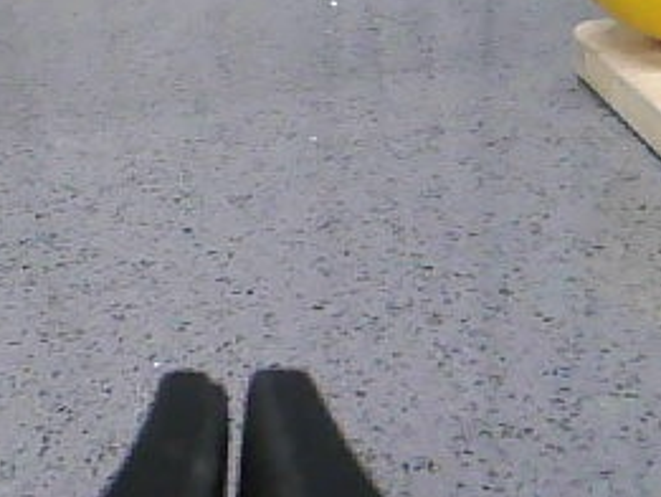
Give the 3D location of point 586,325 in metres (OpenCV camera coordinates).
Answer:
(0.061, 0.018, 0.308)

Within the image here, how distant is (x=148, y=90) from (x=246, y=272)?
0.534 ft

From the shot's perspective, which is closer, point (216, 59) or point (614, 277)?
point (614, 277)

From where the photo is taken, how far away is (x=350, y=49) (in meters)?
0.508

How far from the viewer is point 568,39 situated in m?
0.488

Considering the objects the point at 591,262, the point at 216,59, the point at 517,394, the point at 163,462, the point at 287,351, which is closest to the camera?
the point at 163,462

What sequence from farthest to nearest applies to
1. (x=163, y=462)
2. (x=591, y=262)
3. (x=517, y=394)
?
(x=591, y=262), (x=517, y=394), (x=163, y=462)

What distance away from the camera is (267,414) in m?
0.104

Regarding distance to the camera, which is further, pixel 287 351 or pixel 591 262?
pixel 591 262

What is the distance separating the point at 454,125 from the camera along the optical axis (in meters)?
0.425

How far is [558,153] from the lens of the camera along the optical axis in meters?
0.396

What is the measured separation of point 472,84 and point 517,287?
147 millimetres

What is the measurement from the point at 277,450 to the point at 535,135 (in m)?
0.323

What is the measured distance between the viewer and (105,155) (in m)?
0.432

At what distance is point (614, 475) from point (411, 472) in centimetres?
4.0

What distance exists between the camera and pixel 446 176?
0.389 meters

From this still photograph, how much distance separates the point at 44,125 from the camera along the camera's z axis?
465 millimetres

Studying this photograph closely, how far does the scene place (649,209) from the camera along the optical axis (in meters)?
0.358

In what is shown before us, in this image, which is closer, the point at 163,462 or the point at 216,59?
the point at 163,462

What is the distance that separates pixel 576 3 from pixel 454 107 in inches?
4.65

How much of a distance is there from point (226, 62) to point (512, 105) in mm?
131

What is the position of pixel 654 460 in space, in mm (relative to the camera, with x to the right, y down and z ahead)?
(64, 41, 264)

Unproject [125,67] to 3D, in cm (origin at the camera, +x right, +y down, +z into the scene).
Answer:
(-8.6, -7.6, 51.5)
